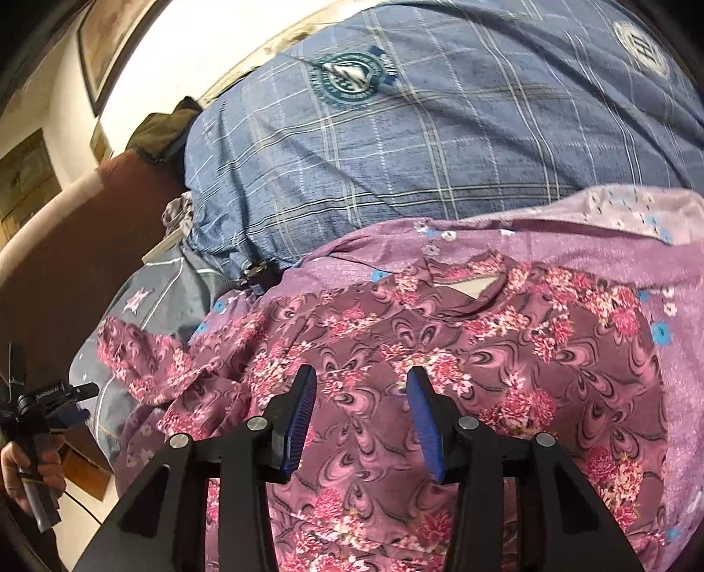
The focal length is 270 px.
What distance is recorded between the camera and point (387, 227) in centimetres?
37.4

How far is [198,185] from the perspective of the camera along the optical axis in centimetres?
53.6

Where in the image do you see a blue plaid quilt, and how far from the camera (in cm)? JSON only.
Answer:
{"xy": [418, 131], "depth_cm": 32.9}

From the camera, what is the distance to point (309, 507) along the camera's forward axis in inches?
5.89

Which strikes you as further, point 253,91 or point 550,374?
point 253,91

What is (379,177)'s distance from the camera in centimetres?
37.6

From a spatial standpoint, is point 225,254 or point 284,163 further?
point 225,254

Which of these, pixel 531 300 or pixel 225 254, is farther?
pixel 225 254

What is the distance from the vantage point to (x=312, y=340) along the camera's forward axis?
11.72 inches

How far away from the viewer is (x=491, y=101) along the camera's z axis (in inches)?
10.27

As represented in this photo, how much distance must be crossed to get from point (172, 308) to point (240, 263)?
0.579ft

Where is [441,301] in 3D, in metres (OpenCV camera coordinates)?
(0.082, 0.000, 0.250)

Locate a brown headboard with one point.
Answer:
(66, 263)

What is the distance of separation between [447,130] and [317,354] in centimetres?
34.0

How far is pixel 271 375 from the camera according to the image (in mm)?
279

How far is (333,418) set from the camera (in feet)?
0.68

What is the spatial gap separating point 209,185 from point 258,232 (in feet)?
0.64

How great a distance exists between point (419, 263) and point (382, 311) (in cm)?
8.2

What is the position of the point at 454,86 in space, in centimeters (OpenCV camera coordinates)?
(13.7, -30.3, 27.3)
